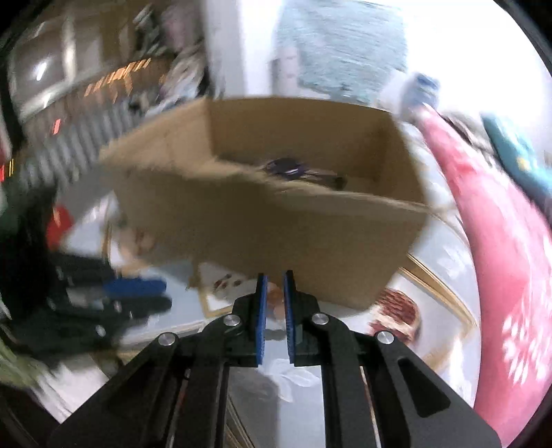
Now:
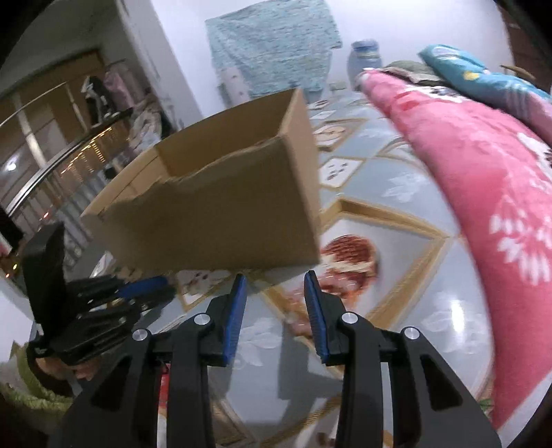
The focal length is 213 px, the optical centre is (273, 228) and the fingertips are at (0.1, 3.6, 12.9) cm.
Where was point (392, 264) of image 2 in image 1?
[428, 335]
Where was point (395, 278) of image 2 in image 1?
[428, 348]
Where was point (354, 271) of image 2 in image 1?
[398, 330]
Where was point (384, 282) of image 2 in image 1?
[419, 349]
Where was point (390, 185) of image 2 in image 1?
[443, 255]
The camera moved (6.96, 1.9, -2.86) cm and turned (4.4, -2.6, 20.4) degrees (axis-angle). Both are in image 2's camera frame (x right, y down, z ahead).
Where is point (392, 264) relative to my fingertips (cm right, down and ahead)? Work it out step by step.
Same point in image 1: (428, 335)
Lens distortion: too large to triangulate
Depth ≈ 14.1 cm
Right of the camera ≈ 9.0 cm
Down from the camera ≈ 2.7 cm
Offset = (right, down, depth) − fingertips = (9.0, 2.7, 14.1) − (0.1, 3.6, 12.9) = (8.9, -0.9, 1.2) cm
Between the fingers? no
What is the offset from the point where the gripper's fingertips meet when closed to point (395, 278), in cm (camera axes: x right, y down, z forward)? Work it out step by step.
Same point in image 1: (428, 348)
Lens distortion: too large to triangulate
Depth ≈ 13.2 cm
Right of the camera ≈ 8.8 cm
Down from the camera ≈ 3.6 cm
Offset = (right, down, depth) − fingertips = (8.8, 3.6, 13.2) − (0.1, 3.6, 12.9) = (8.7, 0.0, 0.3) cm
Between the fingers? no
